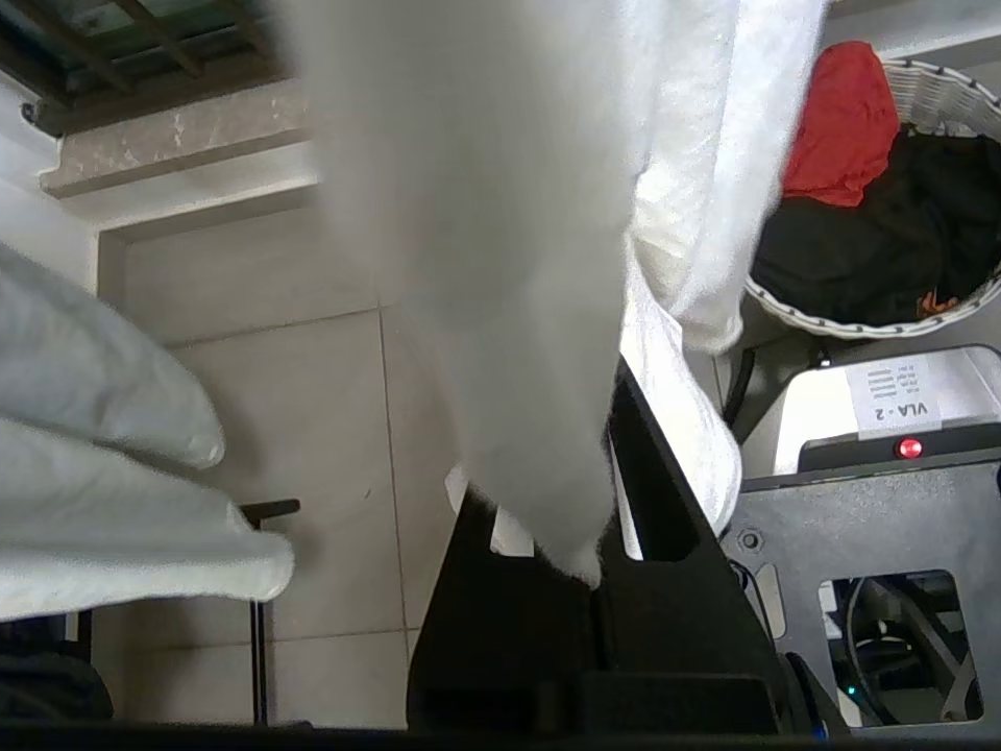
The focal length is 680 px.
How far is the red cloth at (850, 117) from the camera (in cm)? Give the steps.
Real size ≈ 20.1 cm
Edges: (827, 203), (870, 46)
Size in the image = √((870 − 827)² + (203 − 46)²) = 163 px
Distance = focal length × real size ÷ size in the image = 680 × 20.1 ÷ 163 = 83.9 cm
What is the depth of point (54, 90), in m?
1.210
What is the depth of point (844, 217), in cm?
86.2
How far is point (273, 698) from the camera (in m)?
1.249
